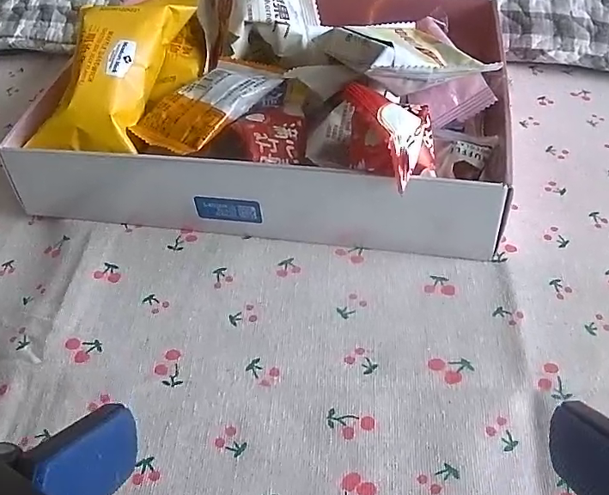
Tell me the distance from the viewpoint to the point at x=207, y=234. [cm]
30.9 cm
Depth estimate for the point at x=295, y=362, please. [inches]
9.9 in
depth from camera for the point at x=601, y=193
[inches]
12.4 in
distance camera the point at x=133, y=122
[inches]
12.4 in
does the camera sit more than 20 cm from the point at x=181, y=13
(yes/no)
yes
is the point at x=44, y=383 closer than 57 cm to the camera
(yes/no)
yes
